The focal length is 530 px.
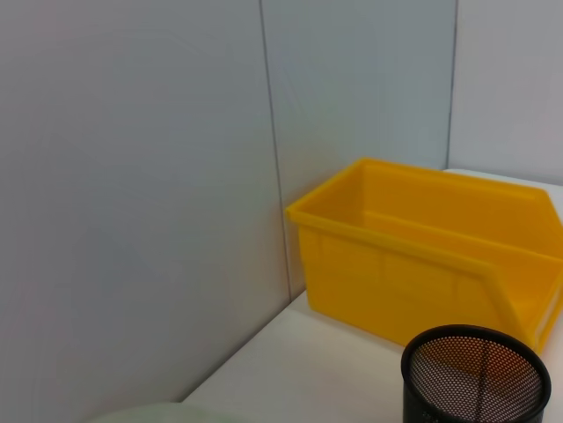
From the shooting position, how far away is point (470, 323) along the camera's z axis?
41.7 centimetres

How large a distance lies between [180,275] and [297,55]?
22.1 cm

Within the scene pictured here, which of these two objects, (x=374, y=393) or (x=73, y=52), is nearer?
(x=73, y=52)

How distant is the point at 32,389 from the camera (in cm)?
34.6

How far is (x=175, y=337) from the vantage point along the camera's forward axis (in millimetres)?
439

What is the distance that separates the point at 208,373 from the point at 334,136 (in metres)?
0.267

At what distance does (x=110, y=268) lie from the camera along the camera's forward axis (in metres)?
0.373

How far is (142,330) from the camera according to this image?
409 millimetres

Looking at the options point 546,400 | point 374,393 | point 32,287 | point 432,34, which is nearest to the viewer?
point 546,400

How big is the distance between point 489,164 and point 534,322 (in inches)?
16.99

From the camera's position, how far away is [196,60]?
1.288ft

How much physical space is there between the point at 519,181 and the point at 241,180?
1.567 feet

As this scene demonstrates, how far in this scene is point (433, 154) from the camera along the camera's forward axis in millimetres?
779

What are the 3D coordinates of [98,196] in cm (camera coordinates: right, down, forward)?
(-11.6, -1.1, 35.2)

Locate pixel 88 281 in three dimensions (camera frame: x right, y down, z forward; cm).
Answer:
(-12.5, 4.5, 36.1)

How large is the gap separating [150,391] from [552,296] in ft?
1.087

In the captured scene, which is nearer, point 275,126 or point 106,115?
point 106,115

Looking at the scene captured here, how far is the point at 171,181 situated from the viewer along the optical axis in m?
0.399

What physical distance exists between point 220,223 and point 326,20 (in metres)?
0.219

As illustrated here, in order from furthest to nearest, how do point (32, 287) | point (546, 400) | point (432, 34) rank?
point (432, 34)
point (32, 287)
point (546, 400)

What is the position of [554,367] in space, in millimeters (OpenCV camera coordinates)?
(232, 127, 449)

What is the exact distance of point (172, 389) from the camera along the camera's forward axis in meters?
0.450

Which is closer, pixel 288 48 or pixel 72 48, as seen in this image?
pixel 72 48
